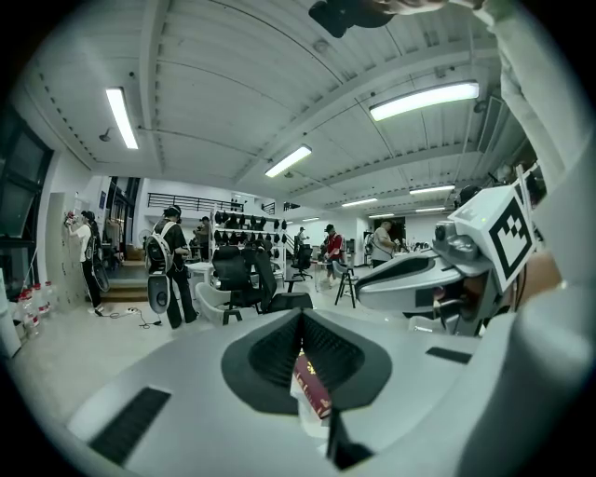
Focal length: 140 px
Q1. What is the distance between the camera and the spot at pixel x=400, y=154 (m)? No need to be exact.
A1. 2.1 metres

Q2. How much further from the camera does the spot at pixel x=371, y=166 appear to be than the spot at pixel x=415, y=258 (m)? No need to be exact.
A2. 2.5 metres

Q3. Work out which of the spot at pixel x=372, y=129 and the spot at pixel x=358, y=142 is closer to the camera.
A3. the spot at pixel x=372, y=129

Q4. Can you tell if the spot at pixel x=413, y=144 is more than 4 metres away from the camera?
A4. no

Q5. What depth would a depth sensor at the camera report for the spot at pixel x=250, y=171 (m)? No need to be exact.
A5. 2.8 metres

